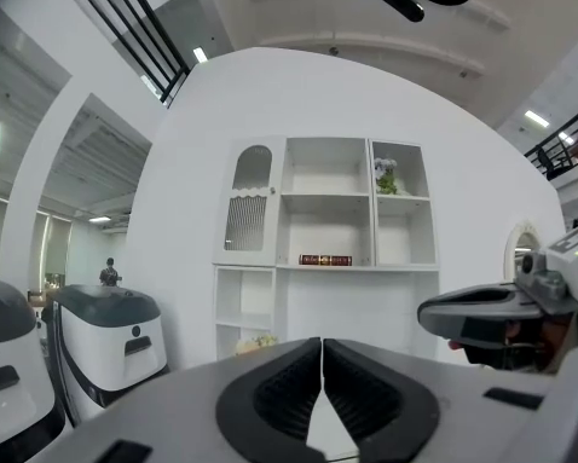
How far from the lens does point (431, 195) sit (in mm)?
689

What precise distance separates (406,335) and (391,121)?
1.424m

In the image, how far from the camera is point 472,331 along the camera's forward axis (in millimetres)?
81

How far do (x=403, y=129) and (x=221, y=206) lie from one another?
50.38 inches

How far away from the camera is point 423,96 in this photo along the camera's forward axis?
111.8cm

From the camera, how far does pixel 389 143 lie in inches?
31.15

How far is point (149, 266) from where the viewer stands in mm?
1252

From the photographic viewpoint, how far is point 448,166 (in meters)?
0.927

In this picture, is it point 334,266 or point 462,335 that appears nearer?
point 462,335

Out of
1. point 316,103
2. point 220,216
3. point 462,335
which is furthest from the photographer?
point 316,103

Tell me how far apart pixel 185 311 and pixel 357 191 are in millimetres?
1332

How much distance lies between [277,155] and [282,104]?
0.784 metres

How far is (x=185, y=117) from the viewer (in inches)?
63.22

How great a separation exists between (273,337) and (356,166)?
1023 mm

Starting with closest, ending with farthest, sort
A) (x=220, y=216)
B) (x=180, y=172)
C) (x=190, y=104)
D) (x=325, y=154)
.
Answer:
1. (x=220, y=216)
2. (x=325, y=154)
3. (x=180, y=172)
4. (x=190, y=104)

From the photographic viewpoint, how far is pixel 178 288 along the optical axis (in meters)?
1.142

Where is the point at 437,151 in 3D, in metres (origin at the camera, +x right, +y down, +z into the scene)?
(0.995, -0.584, 0.968)

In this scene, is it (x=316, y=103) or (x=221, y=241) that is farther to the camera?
(x=316, y=103)

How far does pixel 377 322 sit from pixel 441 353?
1.447ft

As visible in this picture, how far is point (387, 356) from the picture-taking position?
0.070 m

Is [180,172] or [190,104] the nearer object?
[180,172]

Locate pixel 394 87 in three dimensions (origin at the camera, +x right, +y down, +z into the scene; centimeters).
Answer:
(84.3, -126.5, 118.7)

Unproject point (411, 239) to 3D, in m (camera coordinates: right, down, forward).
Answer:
(0.663, 0.037, 0.853)
